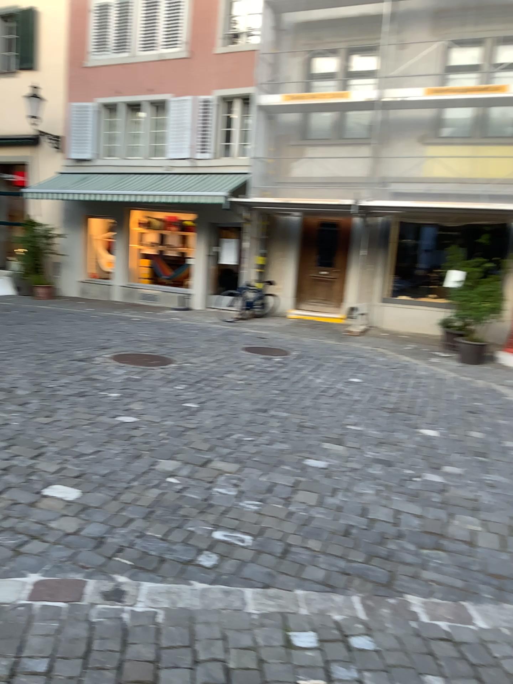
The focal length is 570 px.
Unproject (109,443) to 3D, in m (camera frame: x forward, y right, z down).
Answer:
(3.84, -0.99, 0.74)

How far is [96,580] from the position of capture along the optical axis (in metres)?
2.30

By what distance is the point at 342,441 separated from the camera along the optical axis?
4.41 metres

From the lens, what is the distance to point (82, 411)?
4492mm

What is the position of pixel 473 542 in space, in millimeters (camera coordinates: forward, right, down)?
(2938, 1128, 1079)

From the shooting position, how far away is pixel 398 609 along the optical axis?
7.58ft

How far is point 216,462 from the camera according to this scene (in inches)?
146

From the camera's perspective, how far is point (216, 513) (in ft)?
9.82

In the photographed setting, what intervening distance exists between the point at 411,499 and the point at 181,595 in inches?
66.3

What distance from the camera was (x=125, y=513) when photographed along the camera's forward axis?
2.88m

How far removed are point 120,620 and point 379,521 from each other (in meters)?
1.55

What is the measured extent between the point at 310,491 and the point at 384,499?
1.46 feet

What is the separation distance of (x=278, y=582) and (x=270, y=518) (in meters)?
0.58

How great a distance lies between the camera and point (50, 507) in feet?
9.42

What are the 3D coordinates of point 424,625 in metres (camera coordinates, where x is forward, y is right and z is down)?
(2.22, 0.66, 1.14)

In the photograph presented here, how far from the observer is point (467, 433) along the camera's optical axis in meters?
4.95
